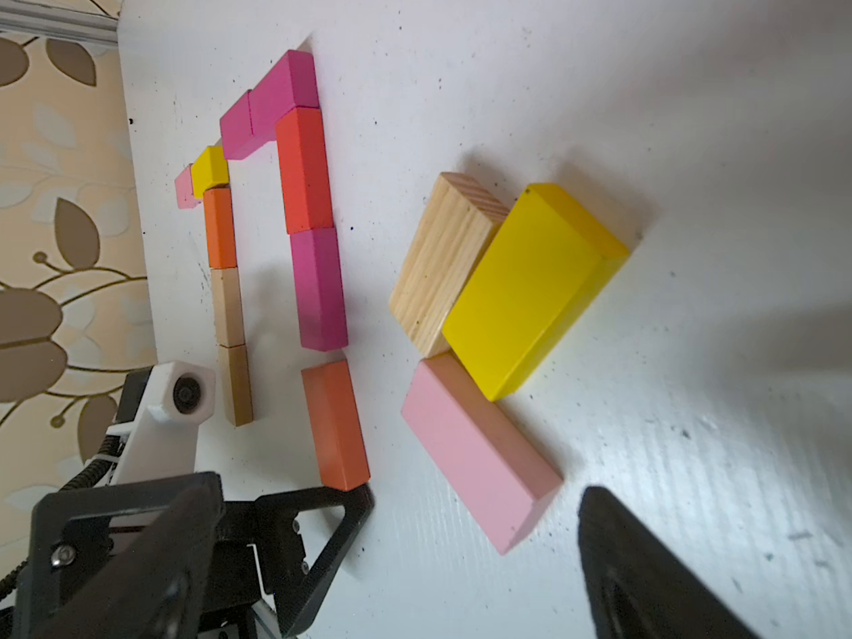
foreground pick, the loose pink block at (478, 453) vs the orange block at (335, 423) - the loose pink block
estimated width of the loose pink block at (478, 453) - 3.1 cm
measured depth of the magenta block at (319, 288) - 22.9 cm
